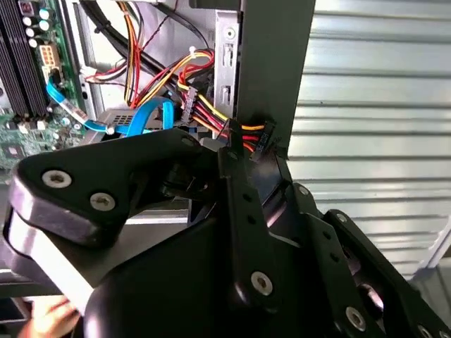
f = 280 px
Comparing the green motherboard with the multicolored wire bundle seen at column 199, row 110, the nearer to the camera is the multicolored wire bundle.
